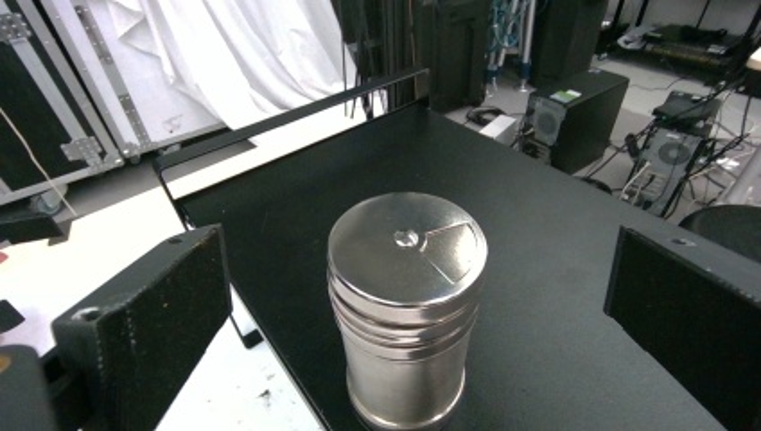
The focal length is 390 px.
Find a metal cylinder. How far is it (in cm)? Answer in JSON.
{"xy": [408, 241], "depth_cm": 9.8}
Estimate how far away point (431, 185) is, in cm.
24.6
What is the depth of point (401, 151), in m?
0.278
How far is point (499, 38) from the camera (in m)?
1.942
